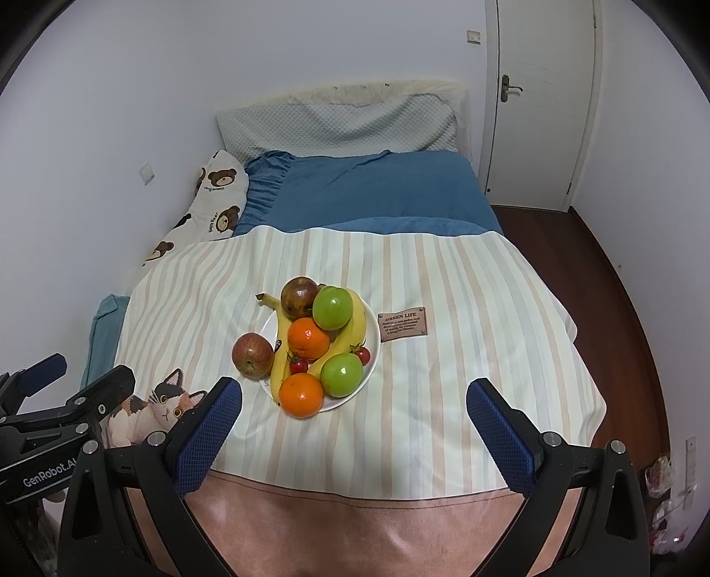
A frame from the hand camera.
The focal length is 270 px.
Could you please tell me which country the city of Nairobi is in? Kenya
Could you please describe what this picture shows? Two black gripper arms with blue pads reach over a striped cloth holding assorted fruit, with a bed and a door in the room behind.
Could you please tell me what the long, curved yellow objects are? They are bananas.
Work out how far the red apple located at (252, 355) is from the camera's viewpoint. Answer in inches. Answer in JSON. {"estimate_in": 14.2}
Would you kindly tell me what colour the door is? The door is white.
